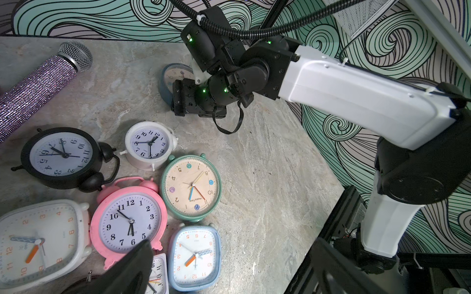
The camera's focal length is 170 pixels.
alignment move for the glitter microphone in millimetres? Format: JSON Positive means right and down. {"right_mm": -310, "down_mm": -93}
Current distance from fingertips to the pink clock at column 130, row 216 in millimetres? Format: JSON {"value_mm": 251}
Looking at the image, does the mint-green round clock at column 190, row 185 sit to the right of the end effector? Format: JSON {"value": false}
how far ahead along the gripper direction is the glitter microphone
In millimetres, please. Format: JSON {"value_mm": 292}
